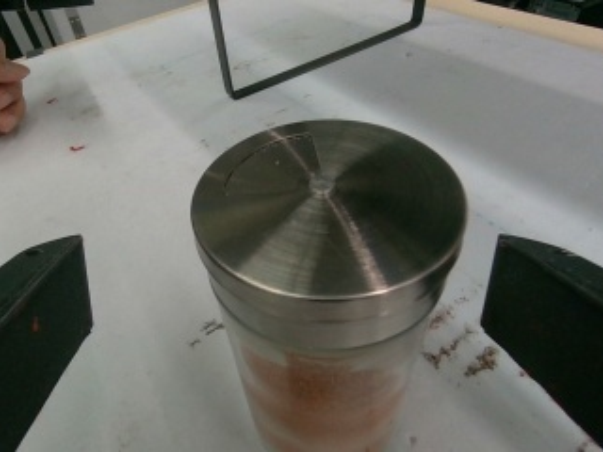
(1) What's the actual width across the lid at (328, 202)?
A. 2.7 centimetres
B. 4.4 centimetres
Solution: B.
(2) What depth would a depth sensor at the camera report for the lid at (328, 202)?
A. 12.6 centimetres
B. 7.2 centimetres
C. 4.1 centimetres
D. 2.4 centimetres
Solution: B.
